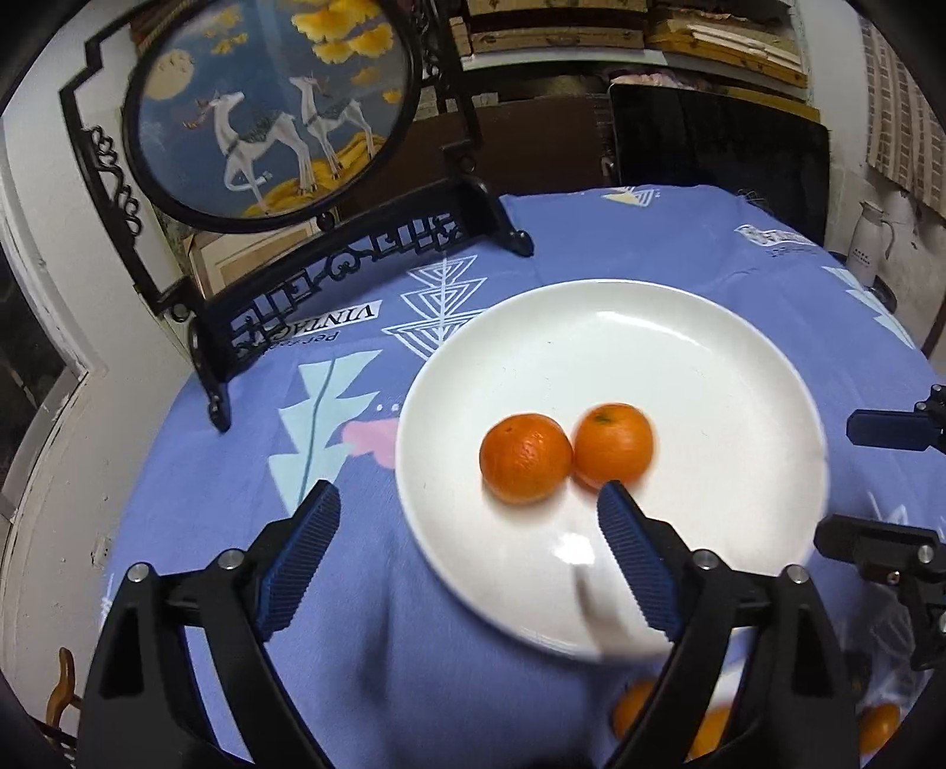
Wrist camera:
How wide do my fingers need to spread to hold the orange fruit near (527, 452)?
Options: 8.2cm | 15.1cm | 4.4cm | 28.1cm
4.4cm
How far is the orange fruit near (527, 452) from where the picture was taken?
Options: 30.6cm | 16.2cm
16.2cm
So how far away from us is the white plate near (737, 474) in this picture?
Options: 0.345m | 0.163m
0.163m
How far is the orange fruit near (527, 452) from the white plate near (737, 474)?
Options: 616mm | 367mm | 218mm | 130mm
130mm
